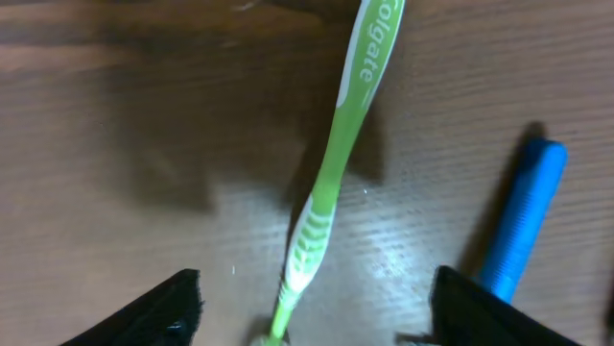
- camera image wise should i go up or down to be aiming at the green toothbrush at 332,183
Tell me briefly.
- It's up.
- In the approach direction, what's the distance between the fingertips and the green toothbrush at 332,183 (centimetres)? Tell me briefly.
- About 2.8 cm, forward only.
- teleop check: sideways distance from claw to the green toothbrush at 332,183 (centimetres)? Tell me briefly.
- 0.9 cm to the right.
